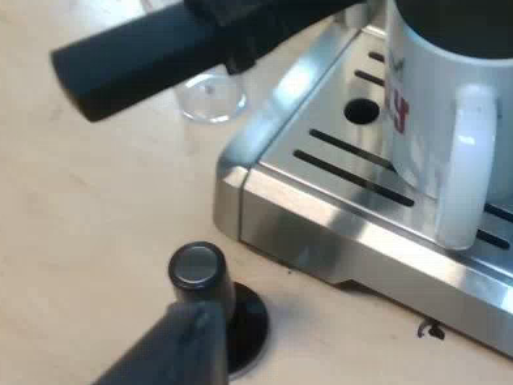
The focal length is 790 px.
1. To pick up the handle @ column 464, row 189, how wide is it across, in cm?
1.5cm
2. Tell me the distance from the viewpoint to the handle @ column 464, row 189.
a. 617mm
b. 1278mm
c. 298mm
c.
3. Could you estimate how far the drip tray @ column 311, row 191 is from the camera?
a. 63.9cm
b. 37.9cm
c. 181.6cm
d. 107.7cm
b.
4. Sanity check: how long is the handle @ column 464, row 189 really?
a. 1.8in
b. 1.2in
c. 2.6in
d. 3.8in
c.
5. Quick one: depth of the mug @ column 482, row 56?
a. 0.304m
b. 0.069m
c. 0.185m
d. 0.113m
a.
